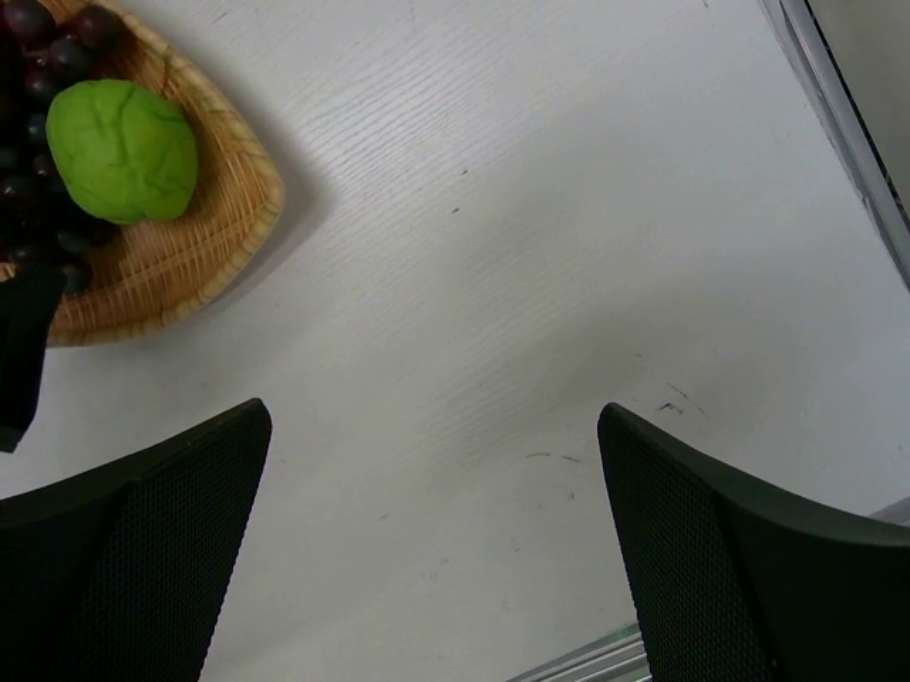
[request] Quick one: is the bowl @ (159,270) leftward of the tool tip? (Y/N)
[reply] Y
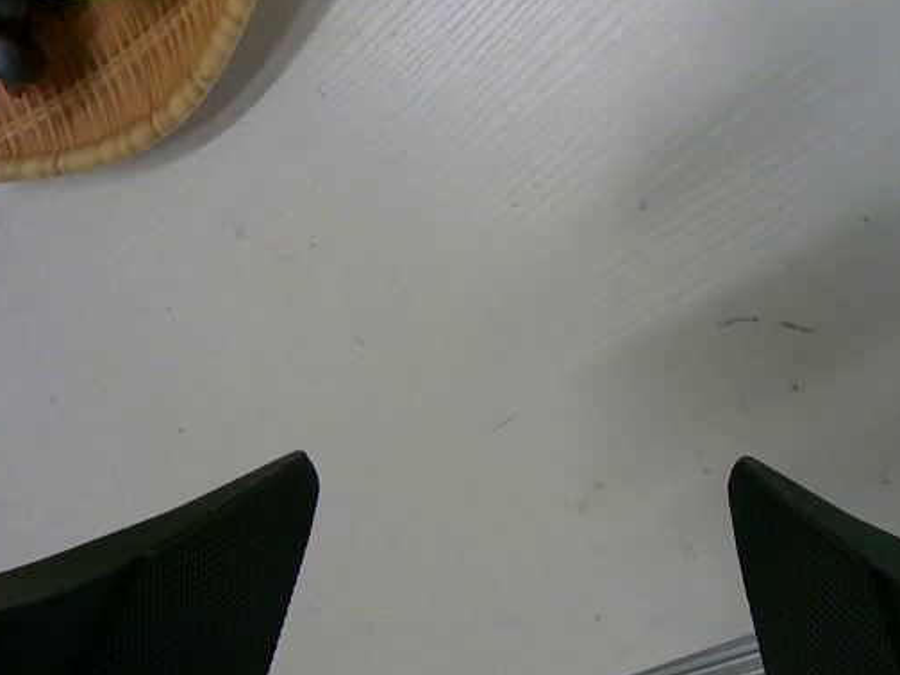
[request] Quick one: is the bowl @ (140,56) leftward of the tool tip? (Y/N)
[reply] Y
